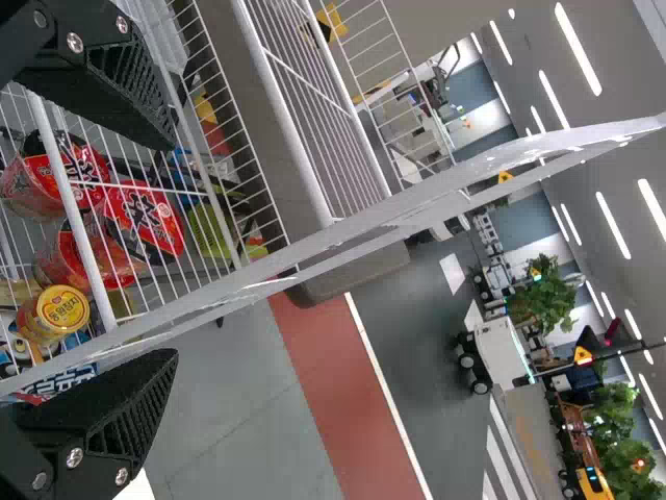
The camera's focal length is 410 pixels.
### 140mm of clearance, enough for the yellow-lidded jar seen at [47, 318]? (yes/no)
Yes.

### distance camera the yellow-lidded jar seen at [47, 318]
591mm.

